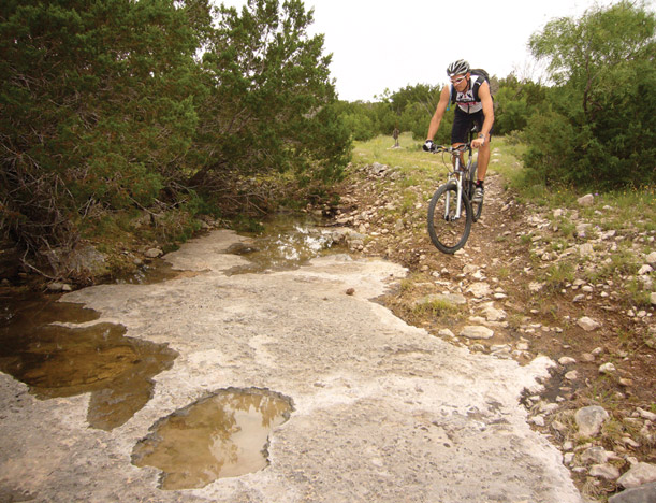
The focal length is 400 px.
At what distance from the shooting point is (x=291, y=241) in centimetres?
704

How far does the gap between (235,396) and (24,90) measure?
3487 millimetres

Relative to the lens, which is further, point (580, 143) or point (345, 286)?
point (580, 143)

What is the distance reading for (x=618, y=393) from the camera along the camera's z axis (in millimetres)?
2773

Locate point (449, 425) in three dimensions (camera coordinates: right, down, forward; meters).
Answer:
(0.75, 1.08, 2.51)

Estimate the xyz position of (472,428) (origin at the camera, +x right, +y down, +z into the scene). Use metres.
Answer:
(0.89, 1.09, 2.49)

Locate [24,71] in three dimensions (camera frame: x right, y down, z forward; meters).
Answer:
(-2.94, -1.74, 3.91)

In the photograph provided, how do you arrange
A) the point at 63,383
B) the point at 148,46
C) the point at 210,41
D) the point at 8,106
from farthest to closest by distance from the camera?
the point at 210,41 > the point at 148,46 > the point at 8,106 > the point at 63,383

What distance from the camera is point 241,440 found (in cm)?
237

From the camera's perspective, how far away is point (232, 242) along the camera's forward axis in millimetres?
6770

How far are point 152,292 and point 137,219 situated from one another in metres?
2.66

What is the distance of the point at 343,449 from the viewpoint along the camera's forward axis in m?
2.27

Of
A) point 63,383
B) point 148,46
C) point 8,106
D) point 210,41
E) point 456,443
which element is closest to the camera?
point 456,443

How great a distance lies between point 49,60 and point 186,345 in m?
3.16

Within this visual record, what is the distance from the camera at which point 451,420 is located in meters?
2.54

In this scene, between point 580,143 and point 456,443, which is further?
point 580,143

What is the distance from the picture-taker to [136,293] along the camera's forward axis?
446 centimetres

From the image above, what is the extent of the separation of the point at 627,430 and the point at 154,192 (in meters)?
5.06

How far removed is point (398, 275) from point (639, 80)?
474 cm

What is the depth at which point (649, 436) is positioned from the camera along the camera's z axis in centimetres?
230

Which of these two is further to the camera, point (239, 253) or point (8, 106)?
point (239, 253)

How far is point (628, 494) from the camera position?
74.4 inches

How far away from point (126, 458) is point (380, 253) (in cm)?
467
